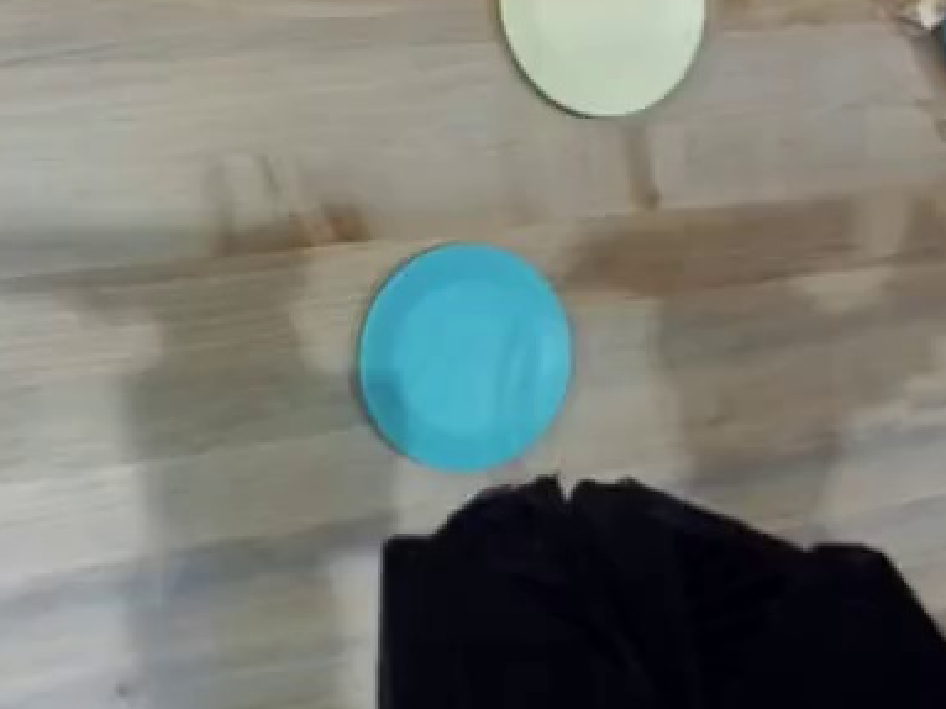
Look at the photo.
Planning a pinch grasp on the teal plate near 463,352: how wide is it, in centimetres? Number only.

11.5

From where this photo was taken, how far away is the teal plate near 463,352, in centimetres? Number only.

46.1

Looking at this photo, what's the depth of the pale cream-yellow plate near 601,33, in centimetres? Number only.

46.3

